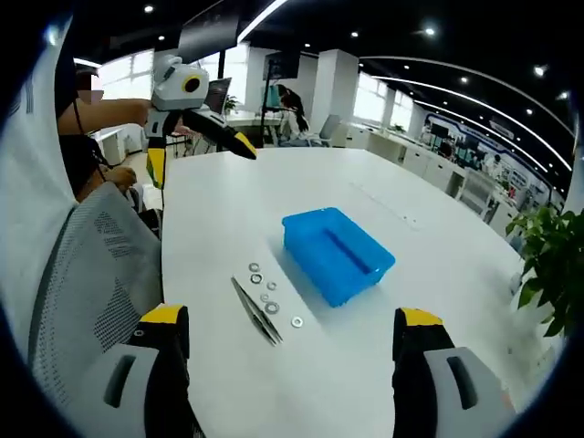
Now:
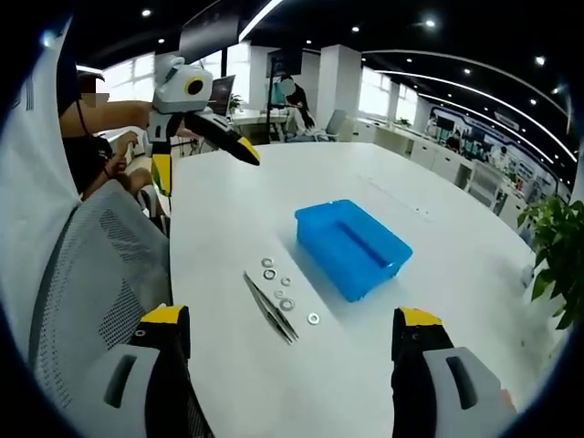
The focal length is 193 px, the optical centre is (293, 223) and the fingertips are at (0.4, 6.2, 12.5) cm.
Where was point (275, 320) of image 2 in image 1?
[260, 323]
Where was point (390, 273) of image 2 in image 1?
[373, 280]
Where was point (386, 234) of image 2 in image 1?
[371, 242]
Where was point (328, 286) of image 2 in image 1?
[312, 292]
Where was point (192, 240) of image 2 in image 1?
[186, 242]
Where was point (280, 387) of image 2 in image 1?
[266, 388]
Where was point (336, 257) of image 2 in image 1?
[320, 264]
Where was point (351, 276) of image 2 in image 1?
[335, 282]
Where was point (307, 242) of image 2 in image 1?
[294, 248]
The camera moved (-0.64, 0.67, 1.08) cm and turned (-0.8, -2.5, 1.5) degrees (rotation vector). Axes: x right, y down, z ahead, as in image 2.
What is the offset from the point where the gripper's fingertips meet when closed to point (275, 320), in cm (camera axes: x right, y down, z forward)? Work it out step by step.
Match in image 1: (260, 323)
Lens distortion: too large to triangulate
Depth by eye ≈ 21.4 cm
Right of the camera ≈ -2.2 cm
Down from the camera ≈ 11.9 cm
Offset = (right, down, depth) − fingertips = (-2.2, 11.9, 21.4) − (0.4, 6.2, 12.5) = (-2.6, 5.7, 8.9) cm
Between the fingers? no
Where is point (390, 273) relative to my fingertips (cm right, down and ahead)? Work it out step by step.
Match in image 1: (373, 280)
Lens distortion: too large to triangulate
Depth by eye ≈ 22.5 cm
Right of the camera ≈ 12.6 cm
Down from the camera ≈ 6.6 cm
Offset = (right, down, depth) − fingertips = (12.6, 6.6, 22.5) − (0.4, 6.2, 12.5) = (12.2, 0.4, 10.0) cm
Between the fingers? no
